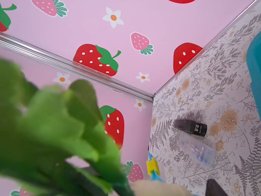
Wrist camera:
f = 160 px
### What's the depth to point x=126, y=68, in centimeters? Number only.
68.4

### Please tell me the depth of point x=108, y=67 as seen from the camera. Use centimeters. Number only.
70.1

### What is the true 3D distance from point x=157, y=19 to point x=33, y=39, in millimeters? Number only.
464

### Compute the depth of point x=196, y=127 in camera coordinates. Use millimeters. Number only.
378

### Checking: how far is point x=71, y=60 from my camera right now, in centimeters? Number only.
70.9

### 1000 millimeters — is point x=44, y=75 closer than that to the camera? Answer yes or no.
yes

